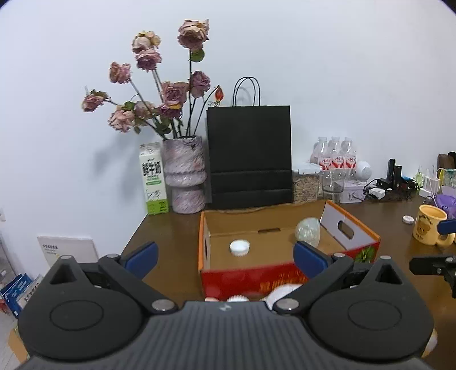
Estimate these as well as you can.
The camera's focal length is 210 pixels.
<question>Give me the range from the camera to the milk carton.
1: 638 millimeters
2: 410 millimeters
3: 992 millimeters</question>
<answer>1</answer>
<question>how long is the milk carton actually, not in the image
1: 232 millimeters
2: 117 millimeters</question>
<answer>1</answer>
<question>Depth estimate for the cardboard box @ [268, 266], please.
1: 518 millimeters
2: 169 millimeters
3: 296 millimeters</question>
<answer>3</answer>
